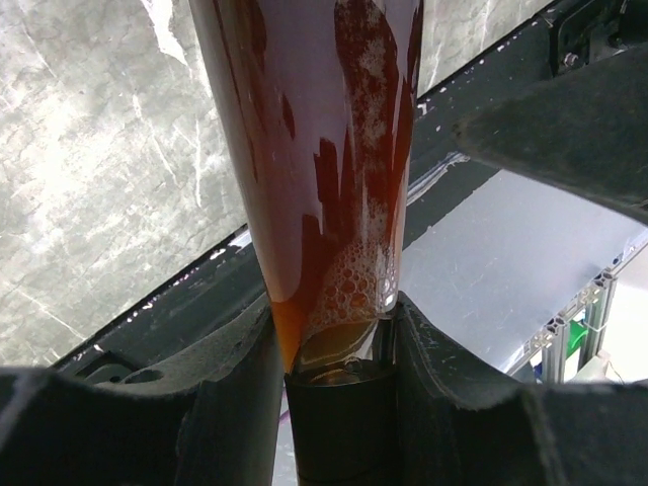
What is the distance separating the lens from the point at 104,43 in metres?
0.208

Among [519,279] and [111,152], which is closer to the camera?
[111,152]

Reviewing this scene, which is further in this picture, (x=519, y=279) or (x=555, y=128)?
(x=519, y=279)

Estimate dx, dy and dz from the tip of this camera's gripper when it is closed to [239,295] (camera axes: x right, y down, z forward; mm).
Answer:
(-67, 19, 172)

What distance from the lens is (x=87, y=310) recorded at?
271 millimetres

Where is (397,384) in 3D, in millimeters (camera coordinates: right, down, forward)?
(19, 37, 113)

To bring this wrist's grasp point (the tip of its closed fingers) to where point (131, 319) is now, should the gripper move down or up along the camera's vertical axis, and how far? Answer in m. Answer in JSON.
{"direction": "down", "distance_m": 0.030}

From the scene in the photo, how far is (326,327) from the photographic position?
0.370 ft

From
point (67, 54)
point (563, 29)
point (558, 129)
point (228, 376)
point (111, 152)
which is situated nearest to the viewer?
point (228, 376)

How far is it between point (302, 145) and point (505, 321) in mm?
567

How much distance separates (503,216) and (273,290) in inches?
15.46

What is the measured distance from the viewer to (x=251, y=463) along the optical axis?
3.58 inches

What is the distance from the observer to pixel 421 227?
1.263 ft

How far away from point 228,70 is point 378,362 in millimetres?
84

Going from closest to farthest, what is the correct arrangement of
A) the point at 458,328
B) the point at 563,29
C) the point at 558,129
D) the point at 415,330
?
1. the point at 415,330
2. the point at 558,129
3. the point at 563,29
4. the point at 458,328

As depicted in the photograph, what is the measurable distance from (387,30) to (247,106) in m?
0.036

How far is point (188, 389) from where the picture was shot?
2.57 inches

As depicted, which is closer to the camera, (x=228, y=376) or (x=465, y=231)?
(x=228, y=376)

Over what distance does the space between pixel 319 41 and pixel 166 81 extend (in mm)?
158

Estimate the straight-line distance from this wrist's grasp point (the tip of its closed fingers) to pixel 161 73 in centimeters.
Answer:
15.6

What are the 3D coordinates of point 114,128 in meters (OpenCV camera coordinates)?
(-0.104, -0.058, 0.228)

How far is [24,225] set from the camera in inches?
9.08

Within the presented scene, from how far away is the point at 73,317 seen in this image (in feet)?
0.883

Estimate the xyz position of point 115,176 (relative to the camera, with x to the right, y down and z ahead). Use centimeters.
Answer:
(-10.9, -3.5, 24.0)

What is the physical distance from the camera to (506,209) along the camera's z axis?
0.445 meters

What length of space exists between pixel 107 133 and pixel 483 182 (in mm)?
310

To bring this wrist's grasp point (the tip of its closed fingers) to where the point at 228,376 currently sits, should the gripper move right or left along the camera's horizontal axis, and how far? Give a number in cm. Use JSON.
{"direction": "left", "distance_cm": 2.3}
